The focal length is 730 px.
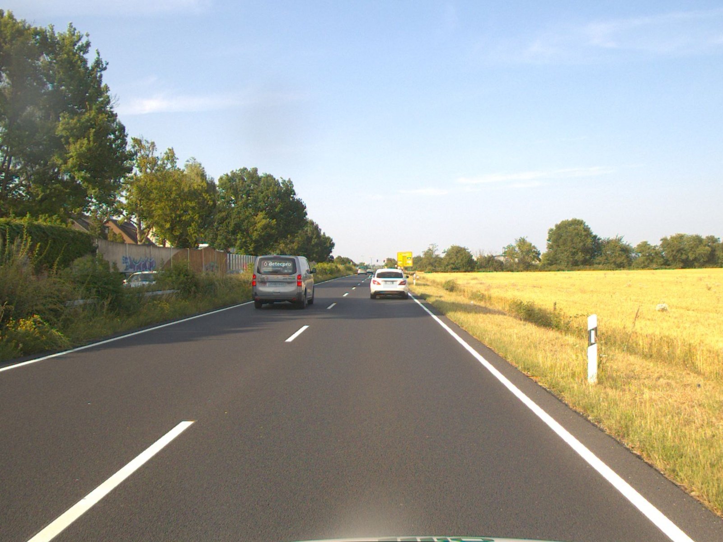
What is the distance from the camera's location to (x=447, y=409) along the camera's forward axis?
25.6 feet

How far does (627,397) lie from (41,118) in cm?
5120

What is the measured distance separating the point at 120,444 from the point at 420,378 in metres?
4.67

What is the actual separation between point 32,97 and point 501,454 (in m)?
47.2

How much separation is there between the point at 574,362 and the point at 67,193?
154 ft

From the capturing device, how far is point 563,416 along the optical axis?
7.37 m

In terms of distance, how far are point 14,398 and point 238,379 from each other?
2697mm

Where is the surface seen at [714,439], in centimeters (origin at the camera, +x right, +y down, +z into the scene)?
(319, 146, 647)

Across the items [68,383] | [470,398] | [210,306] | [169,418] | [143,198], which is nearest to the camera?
[169,418]

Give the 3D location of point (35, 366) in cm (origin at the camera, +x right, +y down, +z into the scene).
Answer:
(-487, 137, 1119)

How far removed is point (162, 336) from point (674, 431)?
1181cm

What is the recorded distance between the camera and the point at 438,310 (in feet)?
83.0

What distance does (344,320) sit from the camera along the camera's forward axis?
20.8 meters

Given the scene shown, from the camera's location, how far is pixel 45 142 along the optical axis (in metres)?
48.4

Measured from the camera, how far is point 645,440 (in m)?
6.31

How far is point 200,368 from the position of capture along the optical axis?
36.6 feet

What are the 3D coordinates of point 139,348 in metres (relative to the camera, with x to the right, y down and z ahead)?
(-4.10, 1.36, 13.76)

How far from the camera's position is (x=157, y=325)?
60.6 feet

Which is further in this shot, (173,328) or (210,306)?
(210,306)

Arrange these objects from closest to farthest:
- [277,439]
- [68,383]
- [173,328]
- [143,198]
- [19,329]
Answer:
[277,439] → [68,383] → [19,329] → [173,328] → [143,198]

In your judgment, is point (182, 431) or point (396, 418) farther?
point (396, 418)

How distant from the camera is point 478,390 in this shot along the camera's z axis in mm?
9163

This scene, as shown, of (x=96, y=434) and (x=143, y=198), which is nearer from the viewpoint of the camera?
(x=96, y=434)
